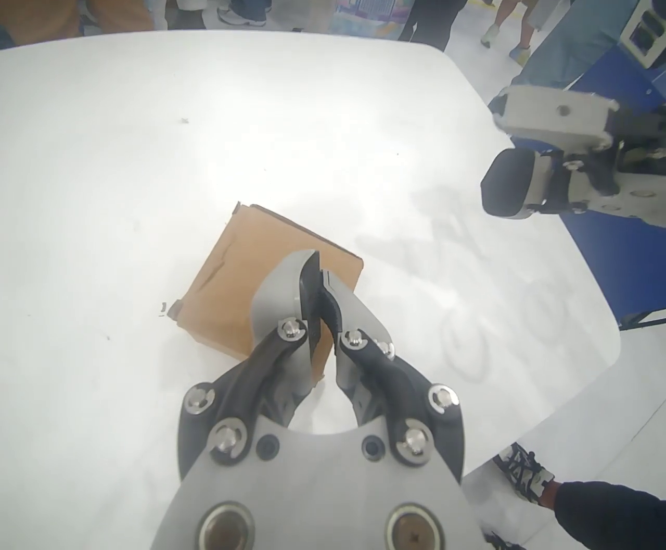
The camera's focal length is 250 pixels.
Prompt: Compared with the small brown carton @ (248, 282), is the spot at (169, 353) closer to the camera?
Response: No.

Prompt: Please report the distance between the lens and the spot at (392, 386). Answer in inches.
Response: 2.9 in.

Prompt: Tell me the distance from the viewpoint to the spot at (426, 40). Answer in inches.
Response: 34.7 in.

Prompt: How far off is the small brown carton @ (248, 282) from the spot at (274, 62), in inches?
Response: 13.8 in.

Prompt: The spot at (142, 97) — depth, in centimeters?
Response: 26.7 cm.

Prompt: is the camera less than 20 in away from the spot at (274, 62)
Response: Yes.

